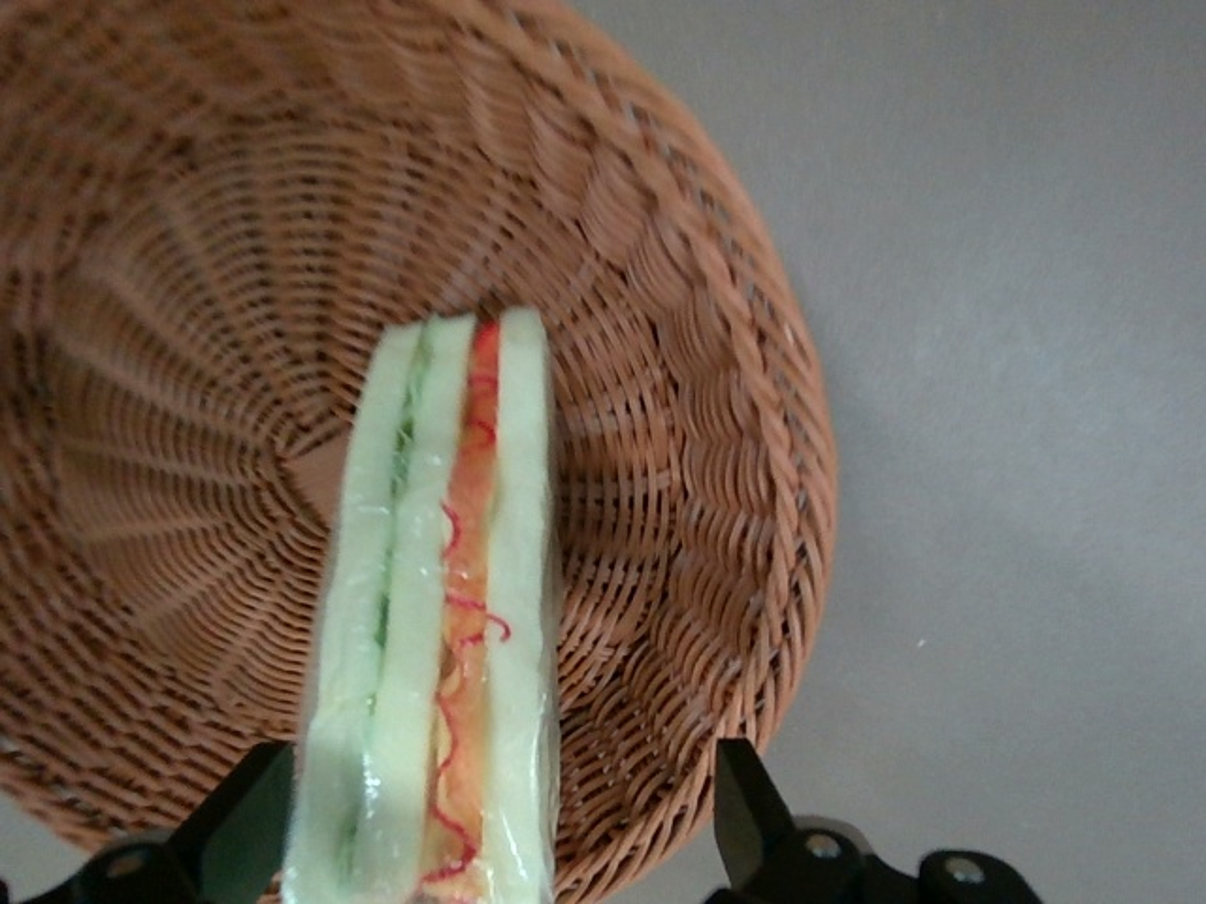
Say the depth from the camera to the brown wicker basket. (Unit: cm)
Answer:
I'd say 21.6 centimeters.
